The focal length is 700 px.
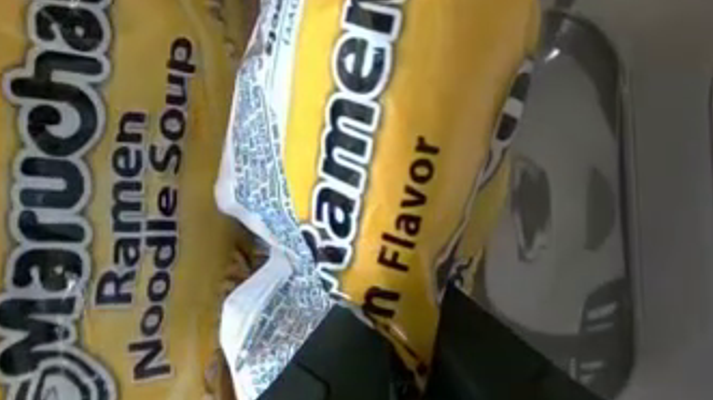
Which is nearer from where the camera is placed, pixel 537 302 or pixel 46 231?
pixel 46 231

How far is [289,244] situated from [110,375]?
0.054 m

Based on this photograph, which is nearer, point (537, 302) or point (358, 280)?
point (358, 280)

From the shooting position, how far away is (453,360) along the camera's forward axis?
0.078 metres

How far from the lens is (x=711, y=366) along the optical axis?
195mm

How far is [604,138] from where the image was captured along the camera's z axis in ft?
0.665

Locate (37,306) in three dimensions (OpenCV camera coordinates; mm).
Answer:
(-56, 19, 120)

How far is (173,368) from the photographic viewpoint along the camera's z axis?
5.49 inches

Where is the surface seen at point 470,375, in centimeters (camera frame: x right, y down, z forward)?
(1.2, 1.8, 7.4)

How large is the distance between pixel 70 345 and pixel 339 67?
75 millimetres

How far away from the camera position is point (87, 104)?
12.3 cm

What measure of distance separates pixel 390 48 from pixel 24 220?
0.073 m

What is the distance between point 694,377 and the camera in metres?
0.196

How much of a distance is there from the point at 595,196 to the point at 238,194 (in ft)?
0.398

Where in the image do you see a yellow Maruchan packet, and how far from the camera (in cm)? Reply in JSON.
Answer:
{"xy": [382, 78], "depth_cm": 8.5}

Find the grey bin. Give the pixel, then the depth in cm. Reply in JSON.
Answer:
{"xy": [683, 121], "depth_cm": 20.0}

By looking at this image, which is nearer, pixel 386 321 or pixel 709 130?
pixel 386 321

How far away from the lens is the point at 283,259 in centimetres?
11.3

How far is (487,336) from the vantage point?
0.083 m
